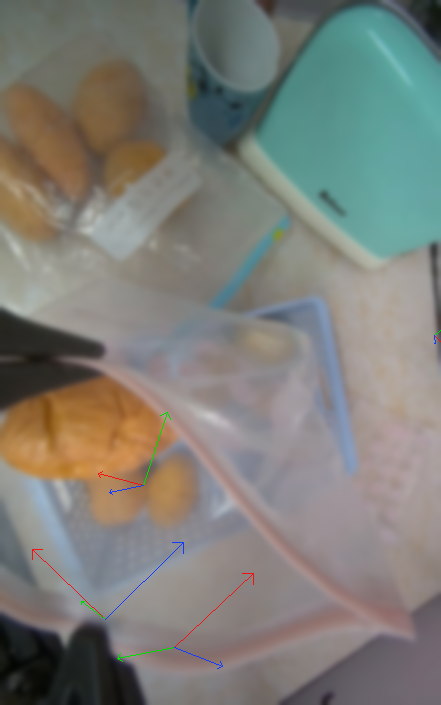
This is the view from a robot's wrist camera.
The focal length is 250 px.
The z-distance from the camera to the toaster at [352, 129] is 23.8 centimetres.
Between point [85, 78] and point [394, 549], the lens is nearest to point [85, 78].
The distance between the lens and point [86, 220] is 26.2 centimetres.
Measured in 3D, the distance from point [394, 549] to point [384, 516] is 10.6 centimetres.
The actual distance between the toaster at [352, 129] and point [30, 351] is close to 32.1 centimetres.
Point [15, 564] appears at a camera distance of 30.8 centimetres.
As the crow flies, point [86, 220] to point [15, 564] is 42.2 centimetres.
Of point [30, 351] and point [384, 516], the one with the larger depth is point [384, 516].
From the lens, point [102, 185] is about 26.0 centimetres away.
